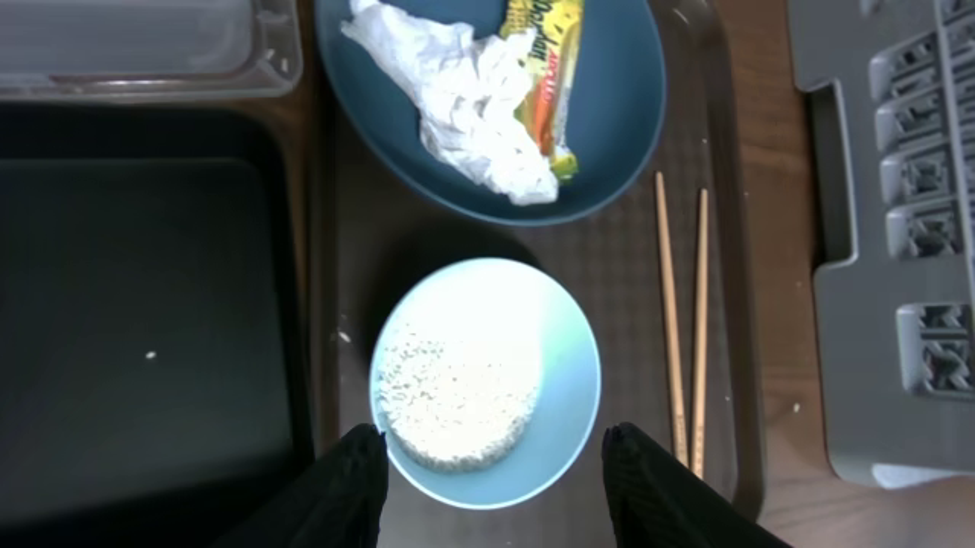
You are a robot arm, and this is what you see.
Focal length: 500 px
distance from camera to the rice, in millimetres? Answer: 267 mm.
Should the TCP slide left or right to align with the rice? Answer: Left.
